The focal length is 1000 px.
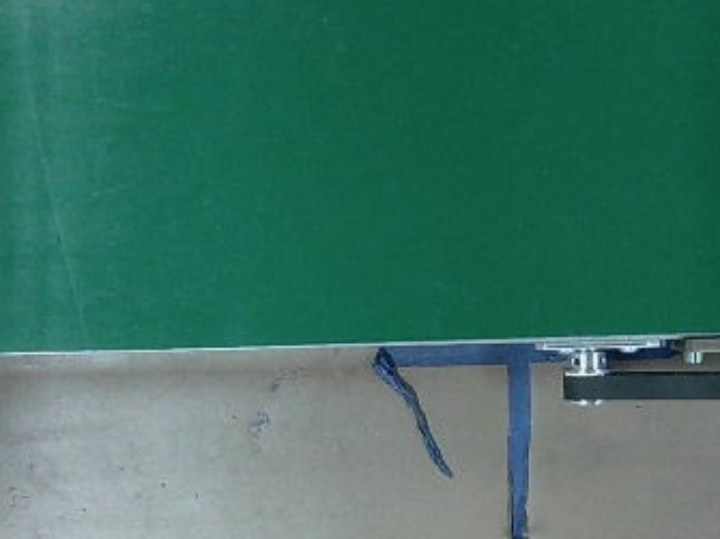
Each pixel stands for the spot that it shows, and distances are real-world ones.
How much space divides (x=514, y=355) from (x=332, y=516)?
111 mm

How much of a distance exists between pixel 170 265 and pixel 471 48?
14.1cm

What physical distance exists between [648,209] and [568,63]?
6.3 cm

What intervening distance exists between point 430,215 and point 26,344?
0.161 metres

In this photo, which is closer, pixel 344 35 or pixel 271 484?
pixel 344 35

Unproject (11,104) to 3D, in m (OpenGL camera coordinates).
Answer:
(-0.131, 0.062, -0.396)

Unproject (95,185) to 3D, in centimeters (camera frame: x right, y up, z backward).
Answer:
(-10.0, 3.1, -39.2)

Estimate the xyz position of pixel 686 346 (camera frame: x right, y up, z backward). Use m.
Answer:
(0.123, -0.029, -0.367)

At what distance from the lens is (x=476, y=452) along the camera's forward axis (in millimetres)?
446

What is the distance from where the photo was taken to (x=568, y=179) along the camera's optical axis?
1.241 ft

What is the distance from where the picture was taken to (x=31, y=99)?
39.6cm

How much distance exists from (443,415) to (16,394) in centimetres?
19.4

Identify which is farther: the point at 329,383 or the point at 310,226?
the point at 329,383

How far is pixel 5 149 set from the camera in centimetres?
39.6

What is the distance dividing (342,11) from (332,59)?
0.018m

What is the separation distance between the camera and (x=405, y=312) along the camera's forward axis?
381 mm

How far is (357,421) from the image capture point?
1.479ft

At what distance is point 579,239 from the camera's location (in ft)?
1.236

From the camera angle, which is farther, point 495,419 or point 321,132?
point 495,419

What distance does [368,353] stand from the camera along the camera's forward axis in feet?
1.481

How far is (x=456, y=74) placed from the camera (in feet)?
1.257
